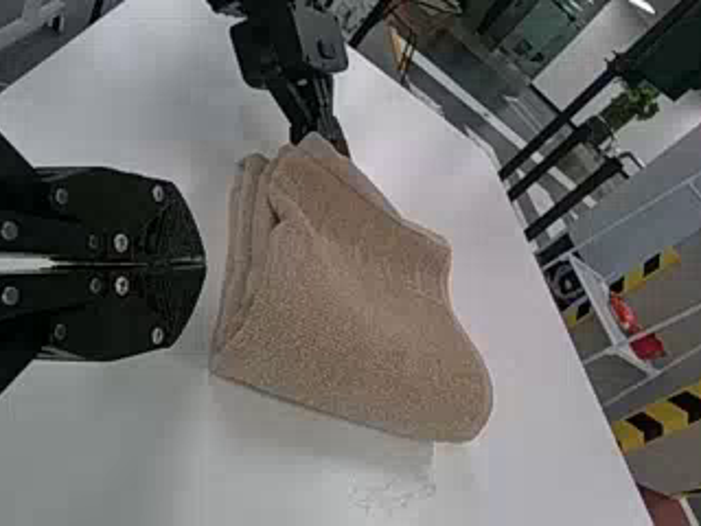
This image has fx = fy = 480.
> I want the one farther from the camera, the surface at (680, 239) or the surface at (542, 202).
surface at (542, 202)
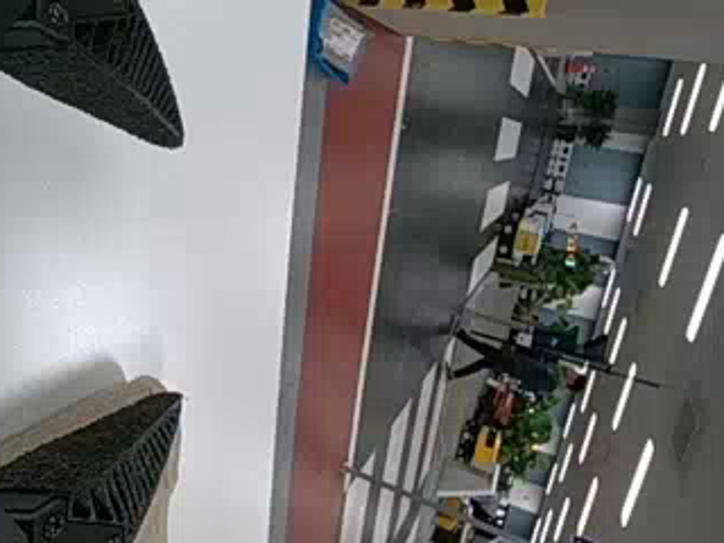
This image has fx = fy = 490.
> I want the one farther from the camera, the surface at (335, 283) or the wide grey floor at (435, 168).
wide grey floor at (435, 168)
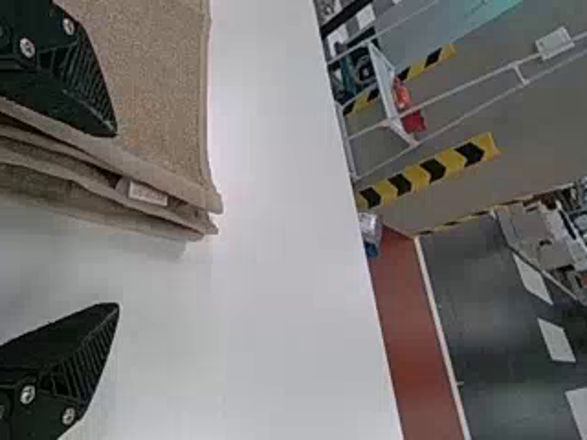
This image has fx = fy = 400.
> I want the one farther from the camera, the surface at (391, 213) or the small white rectangular label at (147, 193).
surface at (391, 213)
